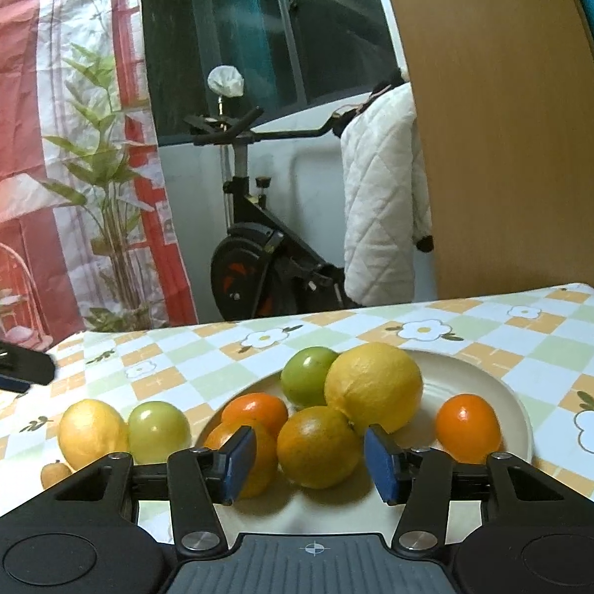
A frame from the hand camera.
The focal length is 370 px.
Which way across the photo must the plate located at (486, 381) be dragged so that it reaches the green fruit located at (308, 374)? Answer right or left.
left
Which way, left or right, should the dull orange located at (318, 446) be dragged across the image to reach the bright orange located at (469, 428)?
right
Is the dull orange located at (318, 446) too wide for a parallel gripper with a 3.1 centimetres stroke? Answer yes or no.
yes
